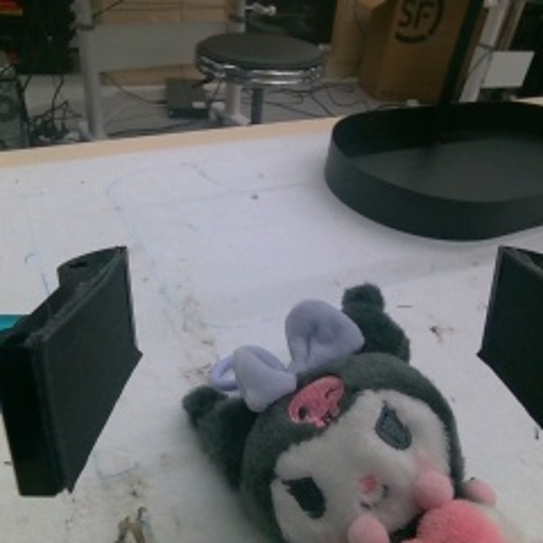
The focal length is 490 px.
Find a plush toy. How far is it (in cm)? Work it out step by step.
Pixel: (329, 426)
Endpoints: (249, 514), (443, 396)
Span in the image = √((443 − 249)² + (514 − 396)²) = 227 px
Physical span ≈ 6.8 cm
Distance = focal length × physical span ÷ span in the image = 490 × 6.8 ÷ 227 = 14.7 cm
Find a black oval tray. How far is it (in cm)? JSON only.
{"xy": [476, 170], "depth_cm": 41.4}
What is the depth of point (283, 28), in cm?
256.6
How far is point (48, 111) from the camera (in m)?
1.897
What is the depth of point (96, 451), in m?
0.182
